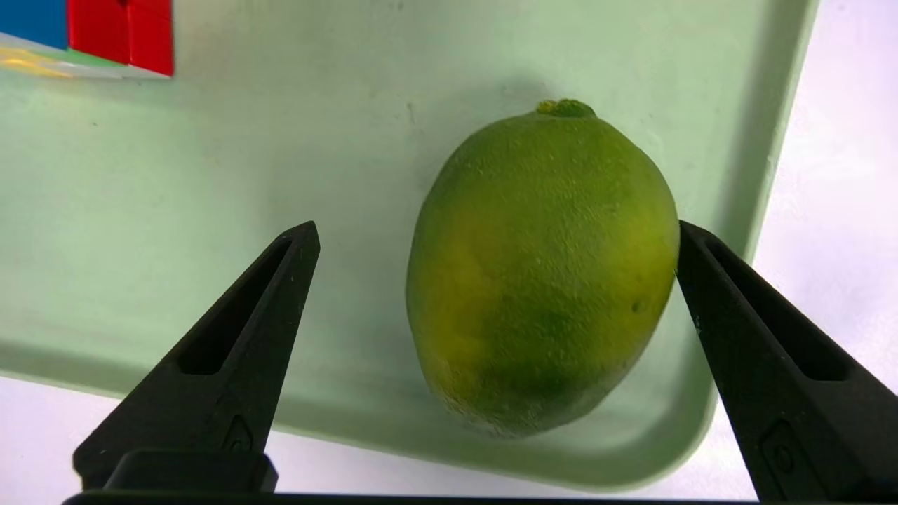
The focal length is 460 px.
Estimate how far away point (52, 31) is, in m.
0.113
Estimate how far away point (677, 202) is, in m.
0.141
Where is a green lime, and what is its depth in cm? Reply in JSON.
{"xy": [539, 273], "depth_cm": 8.7}
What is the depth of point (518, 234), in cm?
8.8
